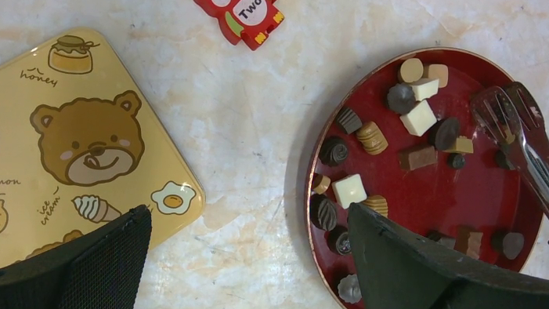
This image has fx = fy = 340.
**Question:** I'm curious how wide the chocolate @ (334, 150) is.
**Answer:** roughly 1.0 in

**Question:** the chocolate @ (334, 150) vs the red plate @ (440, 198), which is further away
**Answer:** It's the red plate.

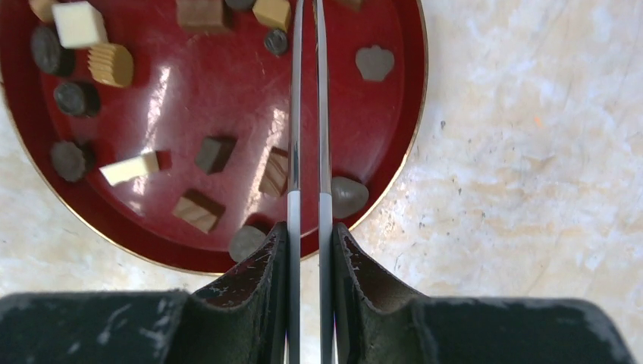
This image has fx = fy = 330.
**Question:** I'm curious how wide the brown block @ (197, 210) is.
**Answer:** roughly 1.0 in

